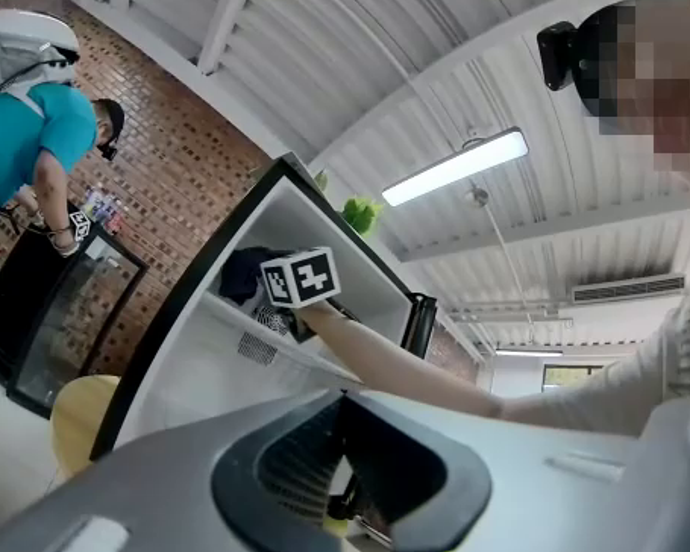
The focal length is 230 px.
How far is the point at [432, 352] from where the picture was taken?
3350 mm or so.
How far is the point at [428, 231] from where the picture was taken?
2668 mm or so.
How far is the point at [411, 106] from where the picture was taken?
1555 mm or so.
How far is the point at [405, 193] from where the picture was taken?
1821 mm or so.
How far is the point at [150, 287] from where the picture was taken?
1295 mm or so.
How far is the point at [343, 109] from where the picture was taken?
1778 mm or so.
